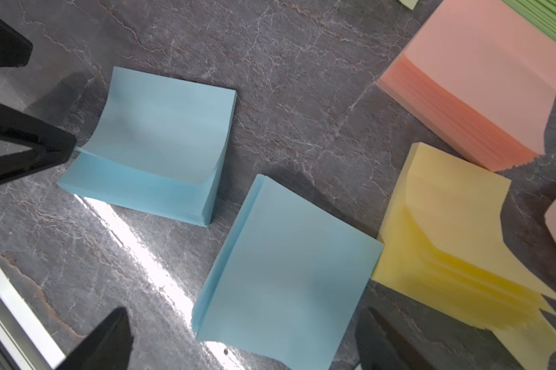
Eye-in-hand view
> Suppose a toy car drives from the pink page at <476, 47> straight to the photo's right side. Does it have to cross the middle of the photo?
no
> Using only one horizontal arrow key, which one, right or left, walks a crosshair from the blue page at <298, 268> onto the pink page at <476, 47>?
right
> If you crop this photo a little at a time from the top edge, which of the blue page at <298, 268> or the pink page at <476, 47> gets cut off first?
the pink page
